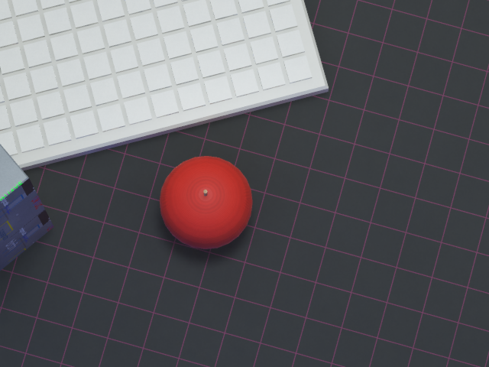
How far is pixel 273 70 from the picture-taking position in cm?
134.9

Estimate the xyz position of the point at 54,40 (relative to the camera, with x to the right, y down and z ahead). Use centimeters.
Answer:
(-13.1, -9.9, 135.2)

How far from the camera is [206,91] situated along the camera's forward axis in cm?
134.6

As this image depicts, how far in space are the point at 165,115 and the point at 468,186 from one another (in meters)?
0.21

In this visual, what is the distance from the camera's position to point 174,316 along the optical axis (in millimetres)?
1333

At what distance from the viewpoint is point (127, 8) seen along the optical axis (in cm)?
136.0

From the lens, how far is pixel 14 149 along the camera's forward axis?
4.387 ft

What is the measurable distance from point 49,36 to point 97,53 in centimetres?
3.6

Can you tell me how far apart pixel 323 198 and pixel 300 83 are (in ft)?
0.27

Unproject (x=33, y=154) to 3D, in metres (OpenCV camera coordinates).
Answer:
(-0.145, -0.020, 1.340)

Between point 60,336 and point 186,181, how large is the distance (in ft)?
0.46

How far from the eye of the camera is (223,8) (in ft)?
4.45

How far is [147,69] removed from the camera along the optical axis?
134.9 centimetres

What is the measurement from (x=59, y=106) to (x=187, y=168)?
0.11 m

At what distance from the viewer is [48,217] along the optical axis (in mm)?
1306

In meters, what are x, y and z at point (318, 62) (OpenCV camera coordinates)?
(0.052, -0.084, 1.354)

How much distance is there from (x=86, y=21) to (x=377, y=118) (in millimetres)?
213

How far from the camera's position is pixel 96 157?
1.35 m
